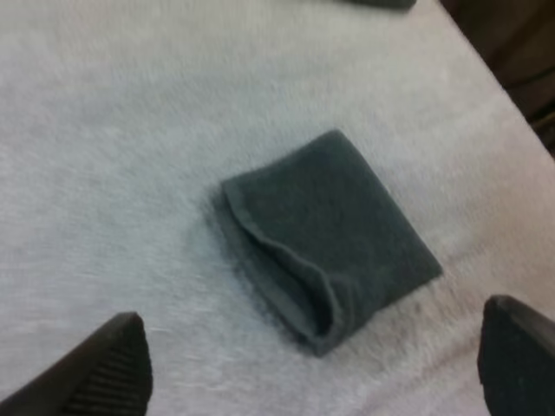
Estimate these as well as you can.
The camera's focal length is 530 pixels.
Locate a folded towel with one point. (325, 235)
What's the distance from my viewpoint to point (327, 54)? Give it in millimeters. It's 452 millimeters away.
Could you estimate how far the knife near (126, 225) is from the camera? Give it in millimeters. I'd need a view that shows the knife, and this one doesn't.
